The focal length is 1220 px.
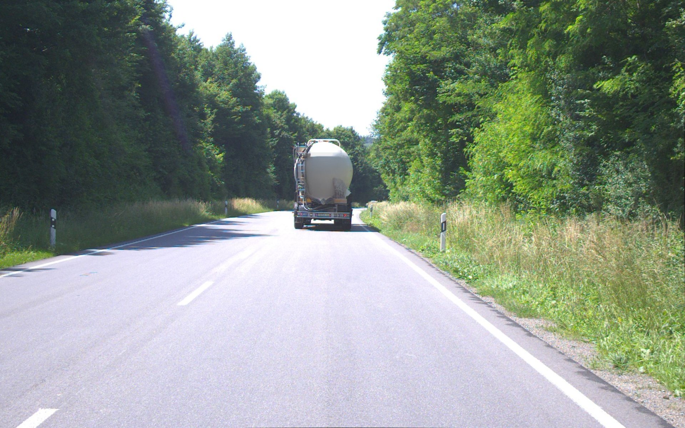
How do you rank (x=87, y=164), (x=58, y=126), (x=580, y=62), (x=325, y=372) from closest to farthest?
1. (x=325, y=372)
2. (x=580, y=62)
3. (x=58, y=126)
4. (x=87, y=164)

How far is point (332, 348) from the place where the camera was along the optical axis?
1212cm

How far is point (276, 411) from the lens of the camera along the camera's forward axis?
338 inches

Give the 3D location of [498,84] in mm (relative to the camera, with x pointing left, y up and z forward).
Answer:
(-6875, 5403, 53243)

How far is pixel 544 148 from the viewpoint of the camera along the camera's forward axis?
3529 cm

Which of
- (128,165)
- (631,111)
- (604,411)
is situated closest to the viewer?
(604,411)

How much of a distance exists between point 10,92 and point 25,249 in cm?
1417

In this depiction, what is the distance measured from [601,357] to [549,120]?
23.2 m

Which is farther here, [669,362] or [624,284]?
[624,284]

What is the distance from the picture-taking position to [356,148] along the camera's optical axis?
168 feet

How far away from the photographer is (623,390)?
32.2ft

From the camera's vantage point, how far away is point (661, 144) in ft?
81.8

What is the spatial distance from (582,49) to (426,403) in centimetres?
2302

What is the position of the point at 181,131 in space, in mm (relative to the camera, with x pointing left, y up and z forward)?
(10154, 4967, 78336)

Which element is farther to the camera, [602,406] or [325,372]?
[325,372]

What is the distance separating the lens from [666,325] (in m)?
13.2

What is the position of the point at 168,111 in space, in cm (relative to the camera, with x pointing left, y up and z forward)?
(1103, 629, 7863)

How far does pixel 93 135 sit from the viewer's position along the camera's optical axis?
164ft

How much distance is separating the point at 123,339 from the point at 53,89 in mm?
30246

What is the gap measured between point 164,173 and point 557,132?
41.5 m

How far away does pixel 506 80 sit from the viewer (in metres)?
51.9

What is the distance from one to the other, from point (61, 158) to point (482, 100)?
1981 cm

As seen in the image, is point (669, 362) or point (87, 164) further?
point (87, 164)
